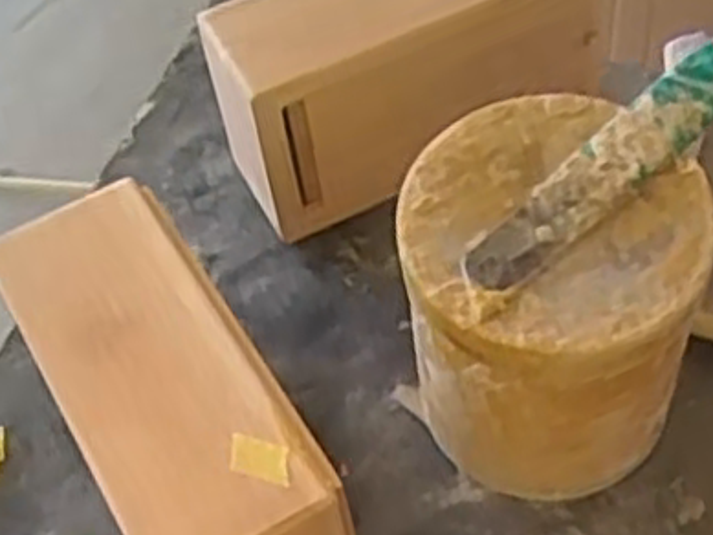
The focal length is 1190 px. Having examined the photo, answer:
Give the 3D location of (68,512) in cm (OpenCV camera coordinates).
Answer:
(-9.0, 7.6, 38.1)

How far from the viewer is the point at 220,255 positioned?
43.2cm

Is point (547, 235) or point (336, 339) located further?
point (336, 339)

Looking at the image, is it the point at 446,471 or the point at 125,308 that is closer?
the point at 125,308

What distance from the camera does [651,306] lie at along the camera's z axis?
29.6cm

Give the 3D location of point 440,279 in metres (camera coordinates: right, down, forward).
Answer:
(0.022, 0.003, 0.308)

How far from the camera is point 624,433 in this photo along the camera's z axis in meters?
0.34

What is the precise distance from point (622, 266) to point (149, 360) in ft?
0.42

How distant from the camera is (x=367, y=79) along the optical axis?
0.39m

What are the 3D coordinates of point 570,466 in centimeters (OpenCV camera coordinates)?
(6.2, 5.8, 34.4)

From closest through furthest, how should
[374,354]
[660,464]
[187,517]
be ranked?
1. [187,517]
2. [660,464]
3. [374,354]

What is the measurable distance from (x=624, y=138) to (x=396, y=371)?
122 mm

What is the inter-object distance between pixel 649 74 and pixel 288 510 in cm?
25.8

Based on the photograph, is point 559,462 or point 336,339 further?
point 336,339

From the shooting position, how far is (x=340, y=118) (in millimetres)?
398

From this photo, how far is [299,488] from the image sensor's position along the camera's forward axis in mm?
292

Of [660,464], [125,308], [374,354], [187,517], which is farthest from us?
[374,354]

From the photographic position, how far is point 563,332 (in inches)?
11.62

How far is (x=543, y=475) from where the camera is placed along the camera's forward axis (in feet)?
1.15

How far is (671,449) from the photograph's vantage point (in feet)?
1.21

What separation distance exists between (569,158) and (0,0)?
812 millimetres

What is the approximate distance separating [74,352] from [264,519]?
7.5 cm

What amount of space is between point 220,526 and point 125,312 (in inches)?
2.83
